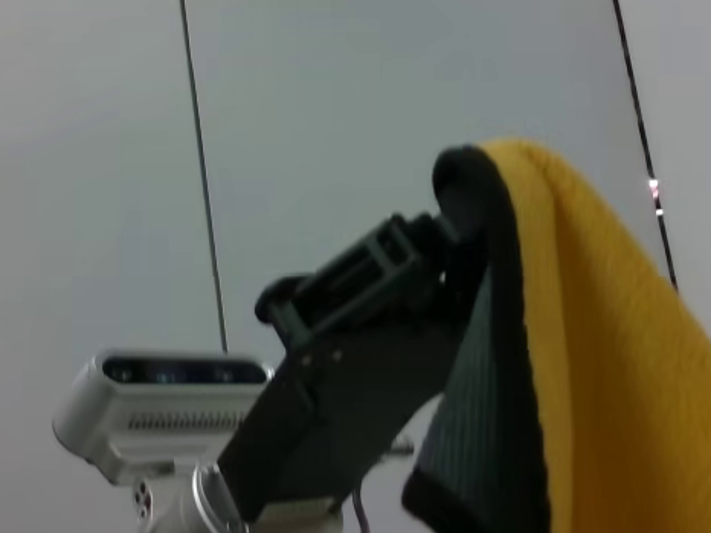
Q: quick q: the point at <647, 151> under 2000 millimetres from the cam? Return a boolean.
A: true
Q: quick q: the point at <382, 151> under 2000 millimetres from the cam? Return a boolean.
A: true
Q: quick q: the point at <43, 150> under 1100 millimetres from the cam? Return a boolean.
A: true
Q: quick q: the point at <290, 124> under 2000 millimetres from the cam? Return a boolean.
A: true
